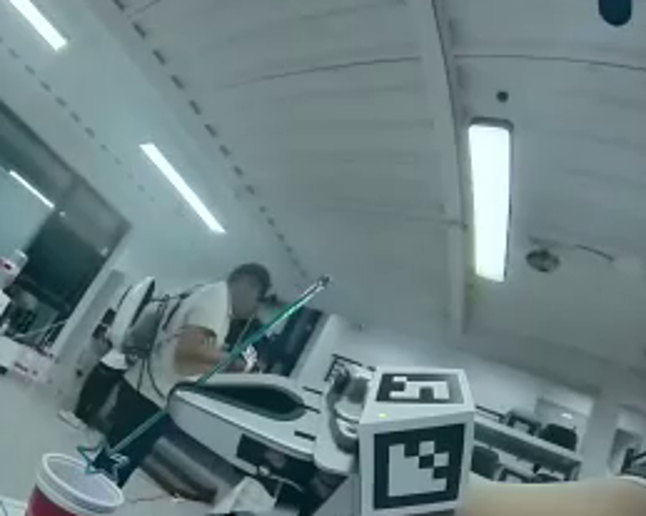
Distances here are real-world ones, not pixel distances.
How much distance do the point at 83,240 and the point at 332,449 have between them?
16.814ft

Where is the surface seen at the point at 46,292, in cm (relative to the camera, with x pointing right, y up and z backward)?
(-337.6, -31.4, -383.3)

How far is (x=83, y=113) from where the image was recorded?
3.58m

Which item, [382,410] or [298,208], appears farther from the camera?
[298,208]

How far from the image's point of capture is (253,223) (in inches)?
158.44

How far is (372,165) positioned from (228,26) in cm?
132.8

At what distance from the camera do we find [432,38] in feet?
5.25

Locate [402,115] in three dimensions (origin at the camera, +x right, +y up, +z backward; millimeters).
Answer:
(492, 853, -2330)

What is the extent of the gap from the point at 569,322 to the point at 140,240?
481.4 centimetres

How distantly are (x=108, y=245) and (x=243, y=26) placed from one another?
366.7 centimetres

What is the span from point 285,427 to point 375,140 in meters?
2.55

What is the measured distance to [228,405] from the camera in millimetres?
225

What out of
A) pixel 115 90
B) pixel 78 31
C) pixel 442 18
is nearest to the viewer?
pixel 442 18

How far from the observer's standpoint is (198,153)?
10.694ft

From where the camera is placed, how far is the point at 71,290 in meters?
4.14

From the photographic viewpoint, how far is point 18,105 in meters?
3.35

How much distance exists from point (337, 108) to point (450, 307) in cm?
209.7

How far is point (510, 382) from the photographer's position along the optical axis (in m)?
4.33

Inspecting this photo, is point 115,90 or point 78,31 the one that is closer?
point 78,31

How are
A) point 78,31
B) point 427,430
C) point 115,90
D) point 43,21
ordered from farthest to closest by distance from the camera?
point 115,90 → point 78,31 → point 43,21 → point 427,430

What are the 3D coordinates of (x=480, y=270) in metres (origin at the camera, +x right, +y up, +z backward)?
(1.061, -0.062, -2.594)

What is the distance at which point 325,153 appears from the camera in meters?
2.88

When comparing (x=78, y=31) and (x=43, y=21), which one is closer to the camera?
(x=43, y=21)
